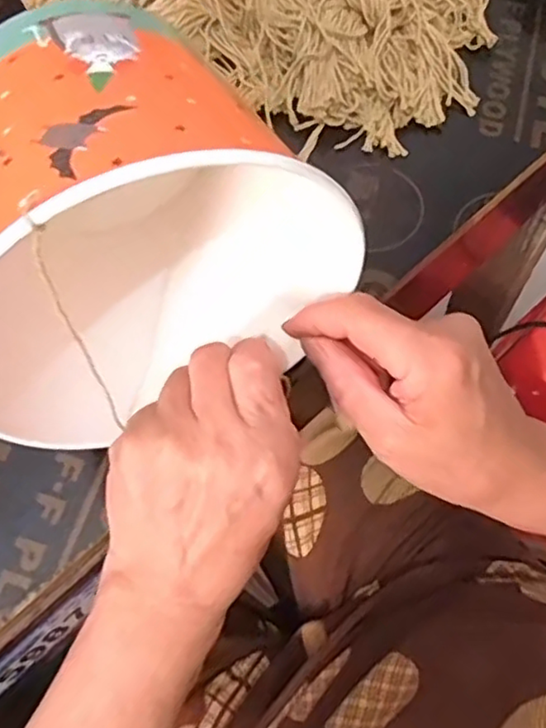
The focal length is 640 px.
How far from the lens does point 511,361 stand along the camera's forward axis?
73.7 cm

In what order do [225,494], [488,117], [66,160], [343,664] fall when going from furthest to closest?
[343,664] → [488,117] → [225,494] → [66,160]

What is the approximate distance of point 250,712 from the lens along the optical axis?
1.588 ft

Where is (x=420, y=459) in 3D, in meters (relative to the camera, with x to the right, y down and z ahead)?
(0.064, 0.040, 0.275)

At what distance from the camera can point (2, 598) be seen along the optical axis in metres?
0.310

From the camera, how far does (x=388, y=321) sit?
268 mm

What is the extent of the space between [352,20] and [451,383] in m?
0.247

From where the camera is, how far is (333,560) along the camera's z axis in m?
0.560

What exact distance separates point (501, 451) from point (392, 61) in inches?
9.91

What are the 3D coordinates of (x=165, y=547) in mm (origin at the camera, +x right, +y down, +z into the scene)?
(-43, 74, 278)

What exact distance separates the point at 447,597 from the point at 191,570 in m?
0.229

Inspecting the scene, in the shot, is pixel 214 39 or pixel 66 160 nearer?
pixel 66 160

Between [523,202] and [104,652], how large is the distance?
0.691 metres

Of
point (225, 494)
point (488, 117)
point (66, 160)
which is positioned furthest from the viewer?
point (488, 117)

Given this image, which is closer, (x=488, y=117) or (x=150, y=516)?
(x=150, y=516)

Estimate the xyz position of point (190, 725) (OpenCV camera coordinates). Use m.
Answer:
(-0.055, 0.248, 0.482)

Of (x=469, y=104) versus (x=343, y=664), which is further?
(x=343, y=664)

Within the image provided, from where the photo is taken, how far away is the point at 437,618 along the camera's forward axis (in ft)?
1.377

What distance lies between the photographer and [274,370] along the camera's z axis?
0.898ft

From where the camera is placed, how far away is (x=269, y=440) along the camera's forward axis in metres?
0.262

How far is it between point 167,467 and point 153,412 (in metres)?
0.028

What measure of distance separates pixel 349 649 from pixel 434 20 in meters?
0.426

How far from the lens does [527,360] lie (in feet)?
2.334
